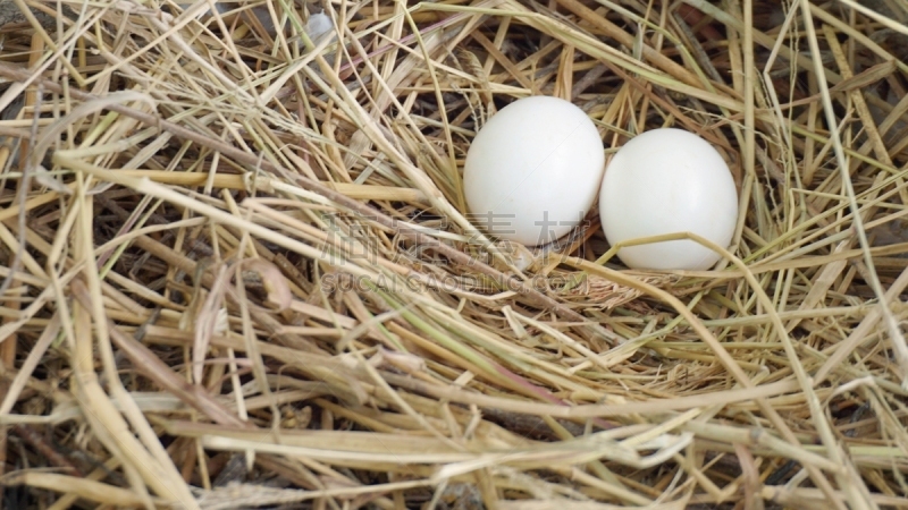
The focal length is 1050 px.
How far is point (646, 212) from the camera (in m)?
0.34
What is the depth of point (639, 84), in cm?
38.5
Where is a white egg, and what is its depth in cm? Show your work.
Position in the image: (534, 170)
Edges: (493, 235), (574, 105)
Size in pixels = sqrt((574 - 493)**2 + (235 - 105)**2) = 153 px
Real size ~ 5.1 cm
Distance from the camera = focal length * real size / size in pixels = 1050 * 5.1 / 153 = 35.0 cm
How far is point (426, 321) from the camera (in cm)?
30.1
